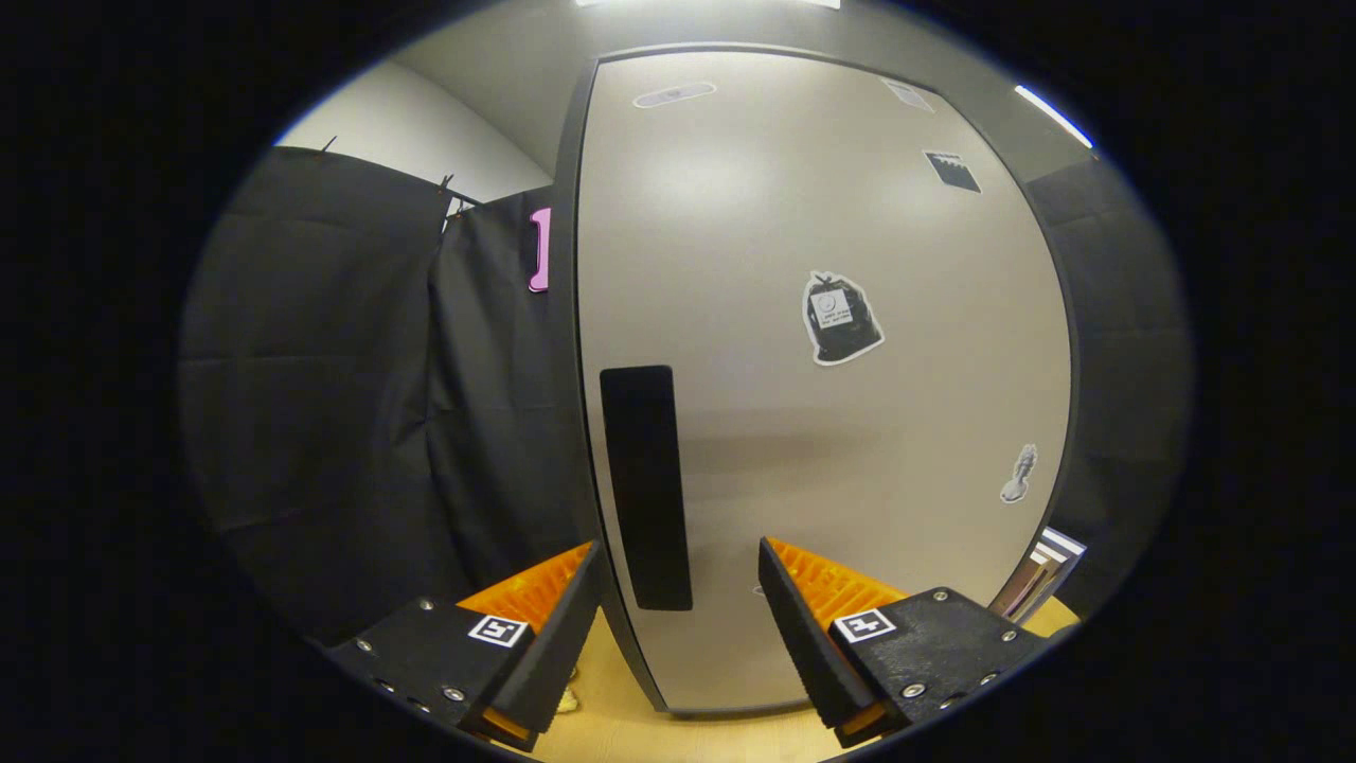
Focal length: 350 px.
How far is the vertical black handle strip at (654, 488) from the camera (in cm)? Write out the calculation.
True span ~ 3.5 cm
Endpoints: (613, 492), (681, 487)
Span in pixels = sqrt((681 - 613)**2 + (492 - 487)**2) = 68 px
Depth = focal length * true span / span in pixels = 350 * 3.5 / 68 = 18.0 cm
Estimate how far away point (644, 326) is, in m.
0.16
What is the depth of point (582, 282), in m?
0.16
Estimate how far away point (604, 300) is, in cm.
16.3
